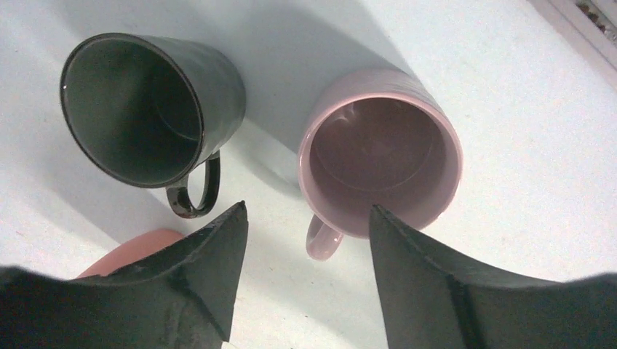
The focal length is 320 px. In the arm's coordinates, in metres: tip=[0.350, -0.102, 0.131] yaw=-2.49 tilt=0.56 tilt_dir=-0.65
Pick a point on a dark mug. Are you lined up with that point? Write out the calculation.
Dark mug: at (145, 109)
Spot straight below the gripper: (331, 146)
Error right in the image ≈ -0.146 m
Error up in the image ≈ 0.030 m
Image right, in the arm's axes = (cos(yaw), sin(yaw)) = (cos(-2.49), sin(-2.49)) = (-0.795, -0.606)
Image up, in the arm's axes = (-sin(yaw), cos(yaw)) = (0.606, -0.795)
Move = error right * image right + error up * image up = -0.146 * (-0.795, -0.606) + 0.030 * (0.606, -0.795) = (0.134, 0.065) m
Target = tip + move = (0.350, -0.102) + (0.134, 0.065) = (0.484, -0.037) m
Length of the move = sqrt(0.134^2 + 0.065^2) = 0.149 m
Lined up (within 0.02 m)? 0.149 >= 0.02, so no
